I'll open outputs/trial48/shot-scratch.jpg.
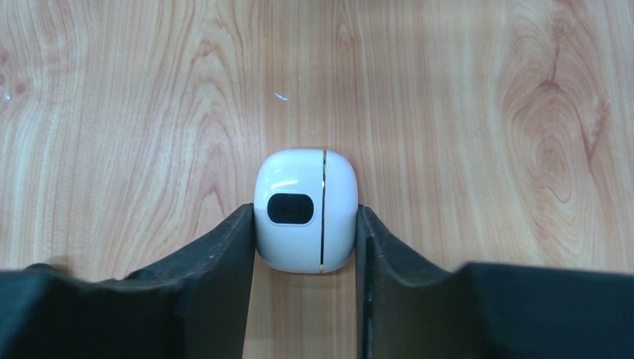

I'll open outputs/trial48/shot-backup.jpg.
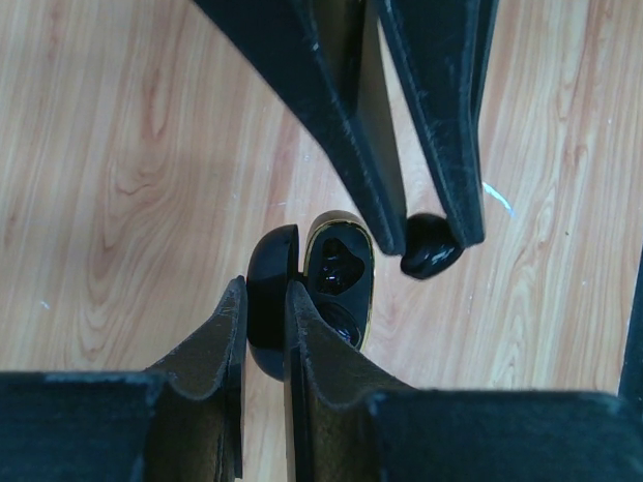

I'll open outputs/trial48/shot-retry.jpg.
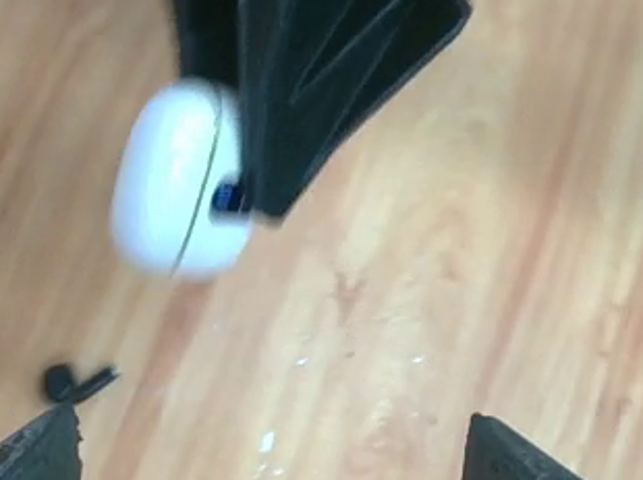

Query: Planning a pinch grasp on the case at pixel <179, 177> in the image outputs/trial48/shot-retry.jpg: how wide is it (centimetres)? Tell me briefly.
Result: 3.3 cm wide.
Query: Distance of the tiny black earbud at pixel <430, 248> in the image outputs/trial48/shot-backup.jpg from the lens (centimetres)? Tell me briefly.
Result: Roughly 10.9 cm from the viewpoint.
